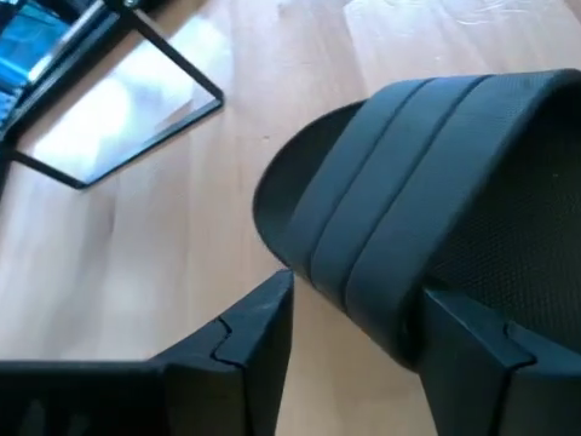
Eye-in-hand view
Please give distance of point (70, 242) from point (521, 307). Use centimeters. ~37.5cm
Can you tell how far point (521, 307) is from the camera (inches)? ~4.4in
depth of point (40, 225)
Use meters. ~0.430m
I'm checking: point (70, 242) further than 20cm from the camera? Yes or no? Yes
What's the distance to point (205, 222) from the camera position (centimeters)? ~25.8cm
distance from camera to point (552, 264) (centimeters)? ~11.2cm
